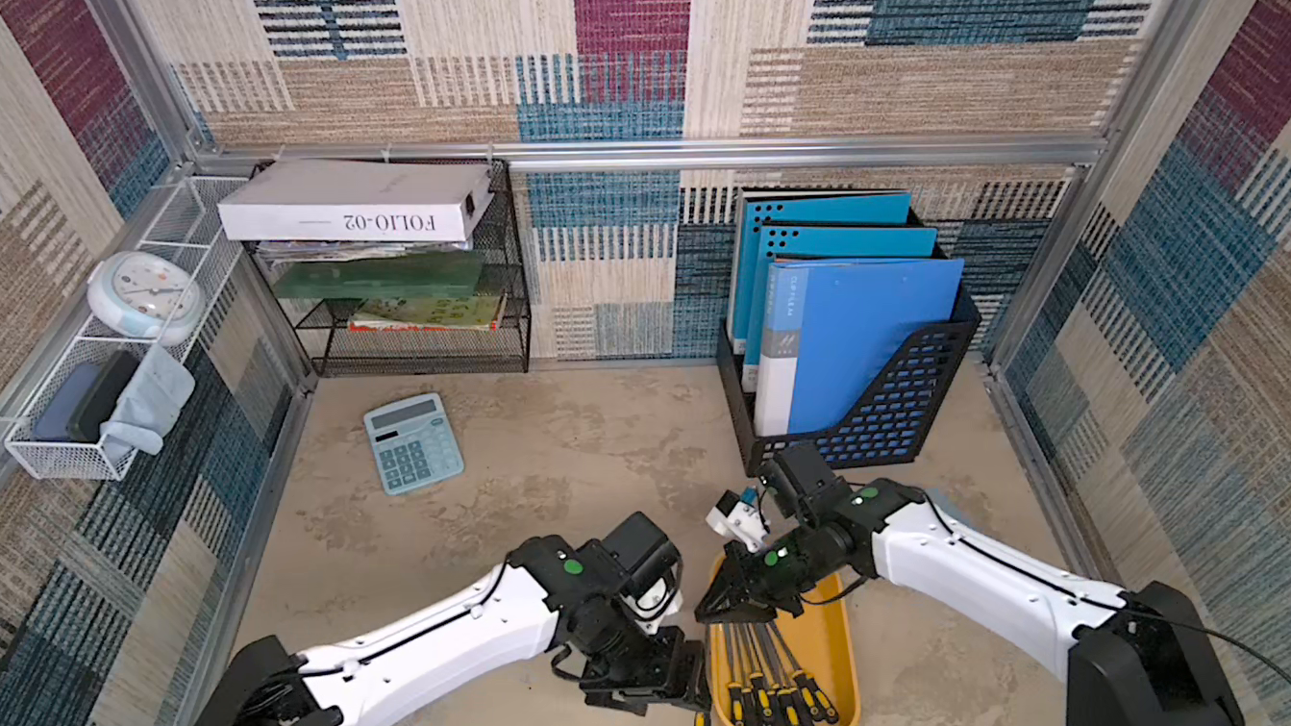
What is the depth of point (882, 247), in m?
0.978
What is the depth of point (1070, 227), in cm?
104.2
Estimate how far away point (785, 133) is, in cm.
96.2
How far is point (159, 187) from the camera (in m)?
0.898
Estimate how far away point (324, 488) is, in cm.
108.9
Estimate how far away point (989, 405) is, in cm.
118.5
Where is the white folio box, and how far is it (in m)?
(393, 198), 0.818 m
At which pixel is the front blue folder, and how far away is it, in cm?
(831, 329), 94.0 cm
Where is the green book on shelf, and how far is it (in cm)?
(439, 274), 103.2 cm
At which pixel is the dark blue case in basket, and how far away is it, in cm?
(86, 393), 66.5 cm
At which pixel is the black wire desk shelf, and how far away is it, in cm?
(365, 261), 82.0 cm
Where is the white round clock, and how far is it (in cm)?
(147, 295), 76.3 cm
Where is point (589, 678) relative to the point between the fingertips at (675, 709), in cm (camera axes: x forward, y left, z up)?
-4.6, 8.7, 4.8
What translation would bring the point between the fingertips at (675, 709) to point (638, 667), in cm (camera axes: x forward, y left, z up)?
-7.9, 4.0, 6.9
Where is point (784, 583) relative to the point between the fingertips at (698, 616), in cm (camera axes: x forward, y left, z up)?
-8.2, -7.9, 5.5
